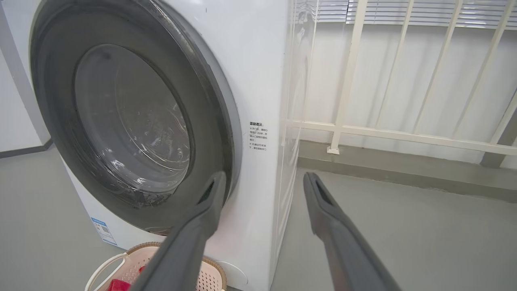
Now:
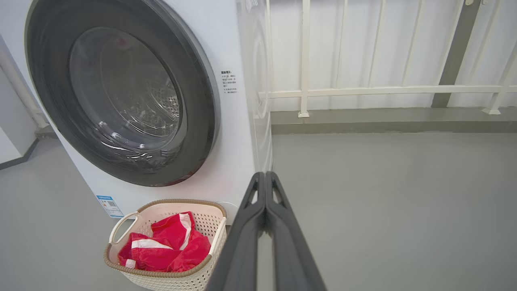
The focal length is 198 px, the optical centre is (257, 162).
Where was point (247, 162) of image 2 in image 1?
[262, 226]
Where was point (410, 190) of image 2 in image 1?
[456, 278]
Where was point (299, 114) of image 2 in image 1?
[328, 150]
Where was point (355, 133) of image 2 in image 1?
[389, 182]
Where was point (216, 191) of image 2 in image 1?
[219, 249]
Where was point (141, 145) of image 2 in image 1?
[144, 179]
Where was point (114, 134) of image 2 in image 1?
[116, 163]
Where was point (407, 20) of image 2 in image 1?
[468, 66]
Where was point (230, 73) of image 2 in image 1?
[261, 126]
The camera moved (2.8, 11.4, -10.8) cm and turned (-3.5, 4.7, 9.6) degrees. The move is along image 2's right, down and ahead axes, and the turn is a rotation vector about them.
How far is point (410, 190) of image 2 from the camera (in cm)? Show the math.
In image 1: (456, 278)
Lens distortion: too large to triangulate
Estimated depth ≈ 78.3 cm
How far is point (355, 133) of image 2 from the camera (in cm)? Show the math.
In image 1: (389, 182)
Lens distortion: small
Without the rotation = (389, 182) rotated by (3.5, -4.7, -9.6) degrees = (367, 149)
Parallax in y = 149 − 133 = 16 px
Pixels from centre = 149 − 162 = -13 px
Depth = (focal length × move down − pixels from centre × move ahead) ÷ parallax = (198 × 11.4 − (-13) × (-10.8)) ÷ 16 = (2257.2 − 140.4) ÷ 16 = 2116.8 ÷ 16 = 132.3 cm
